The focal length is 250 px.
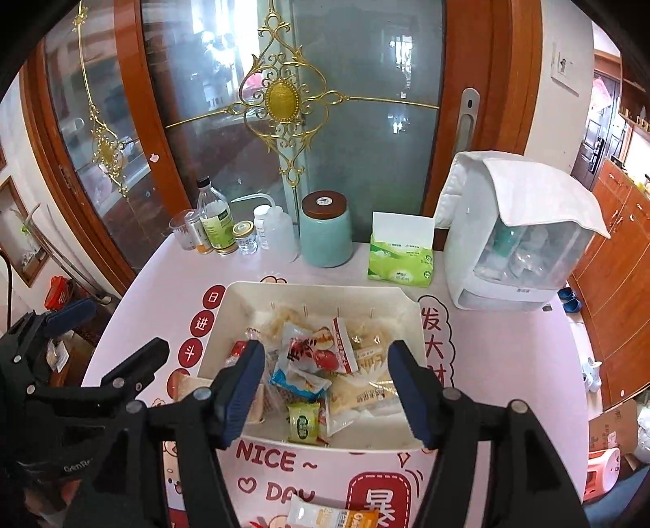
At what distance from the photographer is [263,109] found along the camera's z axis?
38.3cm

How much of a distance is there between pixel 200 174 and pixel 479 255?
0.610 metres

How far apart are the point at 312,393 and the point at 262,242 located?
36.2 cm

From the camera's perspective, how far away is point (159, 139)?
0.417m

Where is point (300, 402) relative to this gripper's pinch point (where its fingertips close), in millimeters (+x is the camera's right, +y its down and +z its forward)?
(-36, 133, 183)

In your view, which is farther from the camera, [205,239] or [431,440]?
[205,239]

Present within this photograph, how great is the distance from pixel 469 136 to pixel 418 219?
0.201 m

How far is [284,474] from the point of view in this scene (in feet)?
0.894

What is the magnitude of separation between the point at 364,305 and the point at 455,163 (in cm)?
29.1

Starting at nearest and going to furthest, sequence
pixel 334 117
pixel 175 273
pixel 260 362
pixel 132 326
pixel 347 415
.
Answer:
pixel 260 362 < pixel 347 415 < pixel 334 117 < pixel 132 326 < pixel 175 273

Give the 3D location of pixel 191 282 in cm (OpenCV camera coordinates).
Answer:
(-31.3, 0.8, 51.7)

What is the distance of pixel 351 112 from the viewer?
0.378 m

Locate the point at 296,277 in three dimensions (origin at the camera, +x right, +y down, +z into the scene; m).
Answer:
(-0.061, -0.004, 0.511)

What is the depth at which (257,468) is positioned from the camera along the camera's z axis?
27.8 centimetres

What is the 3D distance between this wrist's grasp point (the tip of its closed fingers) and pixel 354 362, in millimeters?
221

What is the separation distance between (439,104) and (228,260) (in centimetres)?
55.9

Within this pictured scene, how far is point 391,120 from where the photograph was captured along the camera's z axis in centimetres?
37.7

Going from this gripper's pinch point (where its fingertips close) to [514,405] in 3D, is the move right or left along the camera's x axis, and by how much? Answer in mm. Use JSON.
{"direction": "right", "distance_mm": 68}

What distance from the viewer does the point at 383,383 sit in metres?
0.291

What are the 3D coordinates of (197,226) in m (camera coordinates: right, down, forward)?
(-0.300, -0.125, 0.516)

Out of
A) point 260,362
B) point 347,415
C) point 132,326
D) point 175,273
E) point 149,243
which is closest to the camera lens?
point 260,362

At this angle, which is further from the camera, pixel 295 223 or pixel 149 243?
pixel 149 243

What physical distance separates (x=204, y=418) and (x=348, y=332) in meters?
0.330

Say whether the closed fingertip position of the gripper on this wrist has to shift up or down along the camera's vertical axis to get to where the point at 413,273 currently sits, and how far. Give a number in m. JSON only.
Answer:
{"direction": "up", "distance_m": 0.047}

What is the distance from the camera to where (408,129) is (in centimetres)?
38.4

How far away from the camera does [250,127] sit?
1.361ft

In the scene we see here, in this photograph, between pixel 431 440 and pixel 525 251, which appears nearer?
pixel 431 440
